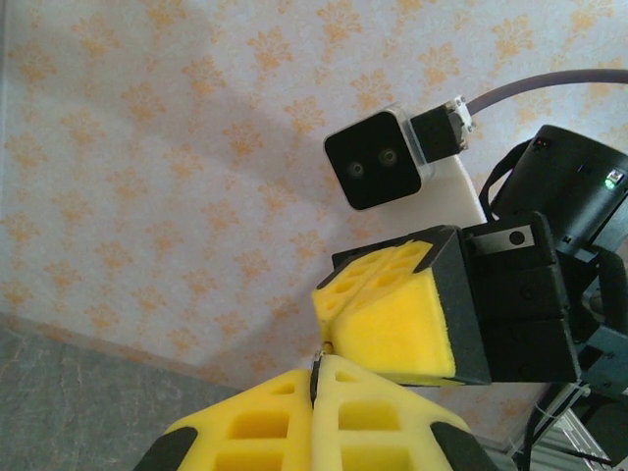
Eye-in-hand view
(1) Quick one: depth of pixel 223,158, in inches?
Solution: 21.9 inches.
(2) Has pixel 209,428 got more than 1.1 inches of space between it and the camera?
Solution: Yes.
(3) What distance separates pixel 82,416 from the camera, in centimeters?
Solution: 52.8 centimeters.
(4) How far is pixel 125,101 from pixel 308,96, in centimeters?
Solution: 25.0 centimeters.
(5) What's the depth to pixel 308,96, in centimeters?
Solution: 52.2 centimeters.
